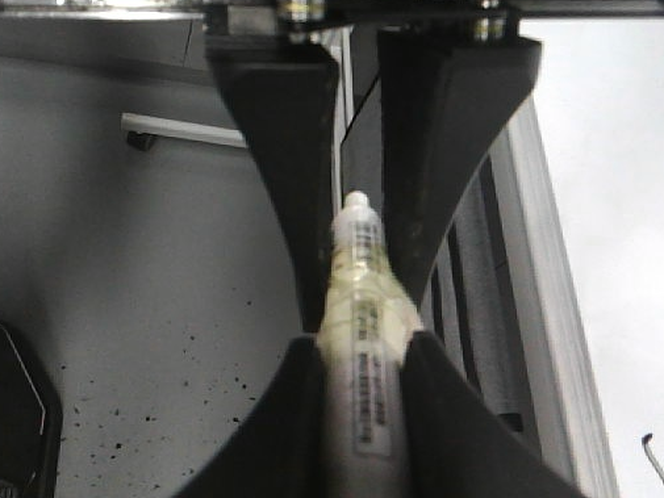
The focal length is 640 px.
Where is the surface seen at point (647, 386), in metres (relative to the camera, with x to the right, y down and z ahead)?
(0.151, 0.066, 0.308)

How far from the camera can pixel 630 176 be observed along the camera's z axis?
0.339 m

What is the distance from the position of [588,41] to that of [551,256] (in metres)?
0.135

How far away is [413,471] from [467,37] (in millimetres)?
75

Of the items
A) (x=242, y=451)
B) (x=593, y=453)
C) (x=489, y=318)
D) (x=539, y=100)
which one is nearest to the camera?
(x=242, y=451)

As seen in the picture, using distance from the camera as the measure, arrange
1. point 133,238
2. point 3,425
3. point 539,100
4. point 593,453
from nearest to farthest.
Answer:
point 593,453 < point 539,100 < point 3,425 < point 133,238

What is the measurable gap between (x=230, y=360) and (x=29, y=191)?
44.5 cm

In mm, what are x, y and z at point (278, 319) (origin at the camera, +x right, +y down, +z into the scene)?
(-95, 125, 1158)

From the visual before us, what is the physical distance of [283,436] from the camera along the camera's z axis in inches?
3.26

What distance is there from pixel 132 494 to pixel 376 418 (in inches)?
39.20

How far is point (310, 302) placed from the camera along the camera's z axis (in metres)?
0.149

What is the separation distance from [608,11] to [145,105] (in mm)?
1209

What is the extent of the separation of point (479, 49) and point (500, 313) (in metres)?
0.358

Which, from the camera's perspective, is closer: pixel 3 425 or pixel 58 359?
pixel 3 425

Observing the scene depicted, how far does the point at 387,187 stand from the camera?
0.157 metres

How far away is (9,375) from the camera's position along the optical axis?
89.1cm

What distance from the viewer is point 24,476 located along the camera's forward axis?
32.74 inches

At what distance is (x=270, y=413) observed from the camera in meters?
0.089

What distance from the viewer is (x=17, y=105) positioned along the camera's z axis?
3.849ft

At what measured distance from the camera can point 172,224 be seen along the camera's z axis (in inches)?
46.19

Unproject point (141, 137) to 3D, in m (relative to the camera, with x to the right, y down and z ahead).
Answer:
(-0.351, -0.207, 1.201)

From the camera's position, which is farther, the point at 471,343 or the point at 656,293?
the point at 471,343

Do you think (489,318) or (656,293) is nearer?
(656,293)
